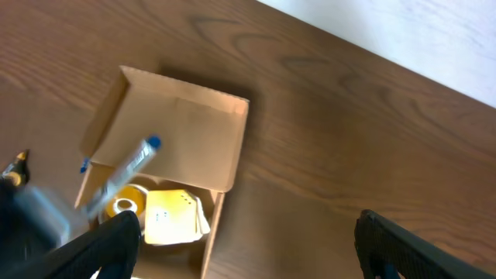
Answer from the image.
Hey, is the hand aimed at the blue-capped glue stick at (143,155) to within about 50 mm? (Y/N)
Answer: N.
